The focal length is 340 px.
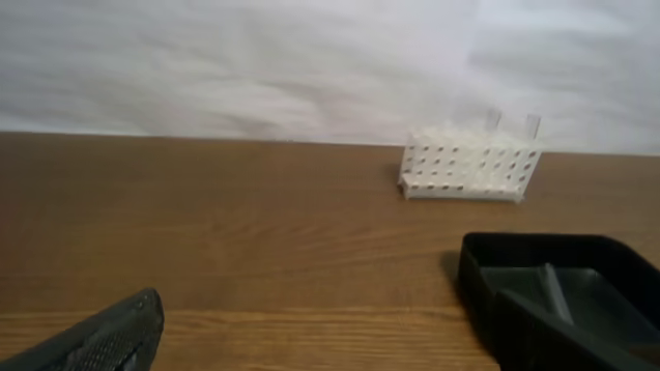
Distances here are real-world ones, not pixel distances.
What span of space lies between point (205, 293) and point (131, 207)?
0.188m

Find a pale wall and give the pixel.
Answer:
[257, 62]

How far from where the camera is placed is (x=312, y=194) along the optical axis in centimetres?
48.2

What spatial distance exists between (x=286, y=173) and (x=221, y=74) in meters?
0.206

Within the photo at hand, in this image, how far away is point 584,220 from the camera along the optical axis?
18.89 inches

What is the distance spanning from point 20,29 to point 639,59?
102.8cm

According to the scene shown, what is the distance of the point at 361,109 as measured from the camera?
61.0 cm

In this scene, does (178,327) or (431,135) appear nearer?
(178,327)

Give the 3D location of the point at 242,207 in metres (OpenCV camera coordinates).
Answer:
(-0.115, 0.029, 0.440)

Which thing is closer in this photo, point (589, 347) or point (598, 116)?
point (589, 347)

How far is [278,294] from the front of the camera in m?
0.319

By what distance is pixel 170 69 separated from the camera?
1.806 ft

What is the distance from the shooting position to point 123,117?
58.8cm

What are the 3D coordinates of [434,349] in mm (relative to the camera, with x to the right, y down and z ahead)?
(88, 138, 283)

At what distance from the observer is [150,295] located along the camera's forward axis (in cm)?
9.2

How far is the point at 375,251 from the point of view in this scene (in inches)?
15.17

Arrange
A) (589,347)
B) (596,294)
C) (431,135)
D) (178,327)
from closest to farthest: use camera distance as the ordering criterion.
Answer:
(589,347) < (178,327) < (596,294) < (431,135)

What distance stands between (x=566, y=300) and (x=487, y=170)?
0.197 metres
